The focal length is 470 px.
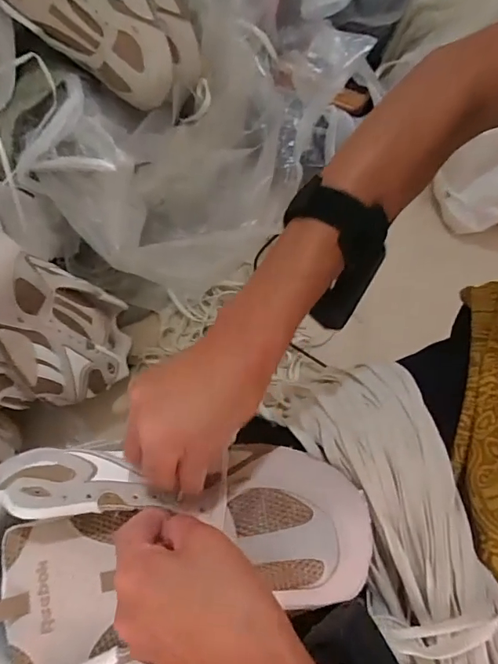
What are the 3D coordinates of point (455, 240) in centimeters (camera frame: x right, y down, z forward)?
(33.2, -14.6, 79.1)

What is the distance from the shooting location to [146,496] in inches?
11.10

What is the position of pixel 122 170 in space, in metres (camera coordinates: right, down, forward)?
(-0.147, -0.183, 0.542)

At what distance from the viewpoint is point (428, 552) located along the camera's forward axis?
301 mm

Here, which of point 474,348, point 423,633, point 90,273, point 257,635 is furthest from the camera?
point 90,273

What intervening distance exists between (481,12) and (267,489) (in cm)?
71.8

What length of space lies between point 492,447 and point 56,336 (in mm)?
465

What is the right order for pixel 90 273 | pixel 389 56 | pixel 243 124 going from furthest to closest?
pixel 389 56 > pixel 90 273 > pixel 243 124

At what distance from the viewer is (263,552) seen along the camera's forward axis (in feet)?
0.906

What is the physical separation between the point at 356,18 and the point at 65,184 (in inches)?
19.83

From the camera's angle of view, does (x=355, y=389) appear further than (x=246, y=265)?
No

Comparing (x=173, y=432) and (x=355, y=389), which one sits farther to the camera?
(x=355, y=389)

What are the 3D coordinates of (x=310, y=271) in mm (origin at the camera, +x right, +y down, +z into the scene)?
(34, -34, 274)

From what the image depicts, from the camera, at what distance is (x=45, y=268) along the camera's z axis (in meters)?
0.587

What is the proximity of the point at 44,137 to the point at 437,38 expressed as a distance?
23.45 inches

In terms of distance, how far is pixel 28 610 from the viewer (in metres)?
0.256

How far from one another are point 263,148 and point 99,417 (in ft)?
1.425

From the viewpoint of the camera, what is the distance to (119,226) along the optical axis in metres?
0.569

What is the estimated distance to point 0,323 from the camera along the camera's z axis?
514 mm

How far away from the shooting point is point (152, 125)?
63.0 centimetres

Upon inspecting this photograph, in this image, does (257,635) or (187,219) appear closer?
(257,635)

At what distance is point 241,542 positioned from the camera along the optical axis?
279 millimetres

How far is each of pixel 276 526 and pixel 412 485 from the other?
98 millimetres
